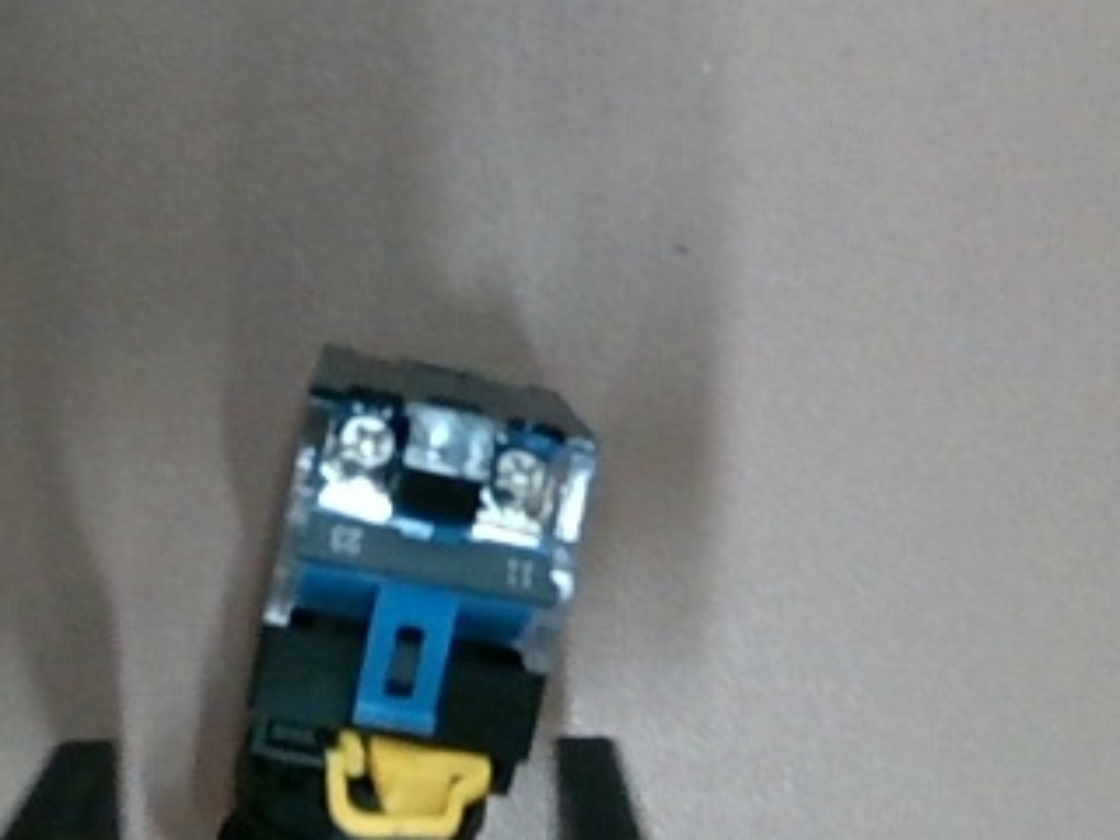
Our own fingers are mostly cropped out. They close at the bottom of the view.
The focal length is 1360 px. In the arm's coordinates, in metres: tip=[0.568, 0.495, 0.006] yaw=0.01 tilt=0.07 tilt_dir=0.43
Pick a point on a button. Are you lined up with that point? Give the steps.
Button: pixel (411, 656)
Where the gripper would land: (335, 803)
Error right in the picture ≈ 0.008 m
Error up in the picture ≈ 0.028 m
Picture right, in the arm's axes = (cos(yaw), sin(yaw)) = (cos(0.01), sin(0.01)) = (1.000, 0.010)
Picture up, in the arm's axes = (-sin(yaw), cos(yaw)) = (-0.010, 1.000)
Move = error right * picture right + error up * picture up = 0.008 * (1.000, 0.010) + 0.028 * (-0.010, 1.000) = (0.008, 0.028) m
New position = tip + move = (0.568, 0.495) + (0.008, 0.028) = (0.576, 0.523) m
Length of the move = sqrt(0.008^2 + 0.028^2) = 0.029 m
Lined up (within 0.02 m)? 0.029 >= 0.02, so no
